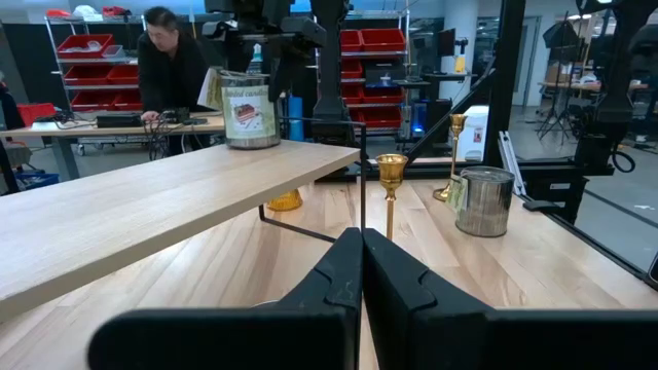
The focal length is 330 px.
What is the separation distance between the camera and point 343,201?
2.125 ft

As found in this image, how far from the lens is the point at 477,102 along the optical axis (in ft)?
2.385

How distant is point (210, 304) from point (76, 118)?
8.350ft

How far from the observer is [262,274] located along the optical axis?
1.392 ft

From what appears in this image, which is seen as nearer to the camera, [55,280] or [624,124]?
[55,280]

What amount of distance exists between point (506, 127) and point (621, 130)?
21.8 cm

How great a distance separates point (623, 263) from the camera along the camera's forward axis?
428mm

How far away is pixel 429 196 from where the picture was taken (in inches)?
25.99

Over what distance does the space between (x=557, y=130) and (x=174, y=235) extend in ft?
13.955

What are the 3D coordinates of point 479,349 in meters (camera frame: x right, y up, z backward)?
(0.016, -0.018, -0.037)

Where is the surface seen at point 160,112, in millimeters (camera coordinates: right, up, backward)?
(-1072, 475, -2076)

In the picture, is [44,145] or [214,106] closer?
[214,106]

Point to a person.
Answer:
(170, 66)

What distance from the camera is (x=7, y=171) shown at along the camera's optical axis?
2.368 metres

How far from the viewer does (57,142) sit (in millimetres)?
2431

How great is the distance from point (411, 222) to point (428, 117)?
2.964m

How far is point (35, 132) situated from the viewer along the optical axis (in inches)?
78.54

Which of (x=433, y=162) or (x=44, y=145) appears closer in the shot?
(x=433, y=162)
